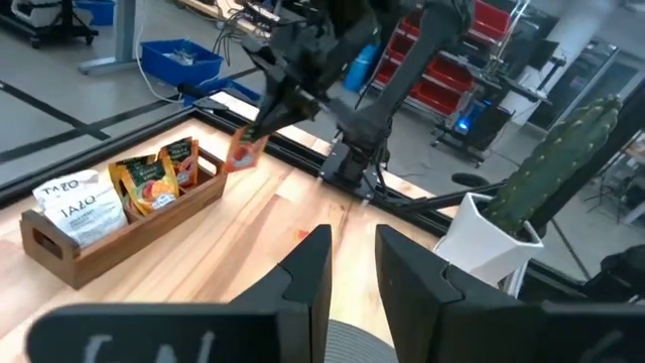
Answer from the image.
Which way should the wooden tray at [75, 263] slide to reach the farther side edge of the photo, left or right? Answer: right
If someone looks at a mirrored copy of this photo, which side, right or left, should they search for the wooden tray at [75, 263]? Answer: right
